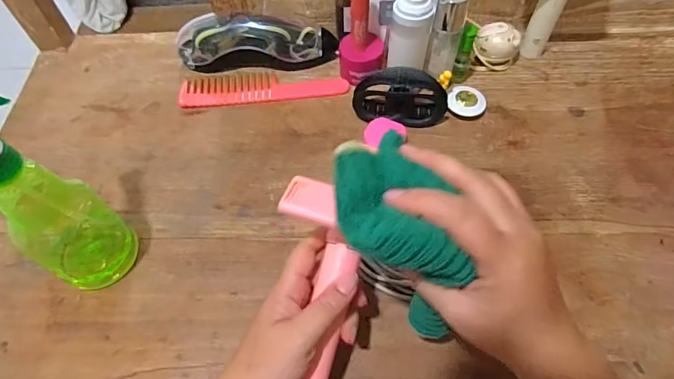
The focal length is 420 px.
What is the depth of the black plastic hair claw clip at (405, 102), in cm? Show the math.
Edges: (353, 91), (447, 104)
Actual span ≈ 10.6 cm
Span in the image = √((447 − 353)² + (104 − 91)²) = 95 px
Distance = focal length × actual span / span in the image = 420 × 10.6 / 95 = 46.9 cm
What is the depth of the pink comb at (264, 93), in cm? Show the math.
Edges: (178, 94), (346, 80)
Actual span ≈ 20.5 cm
Span in the image = √((346 − 178)² + (94 − 80)²) = 169 px
Distance = focal length × actual span / span in the image = 420 × 20.5 / 169 = 50.9 cm
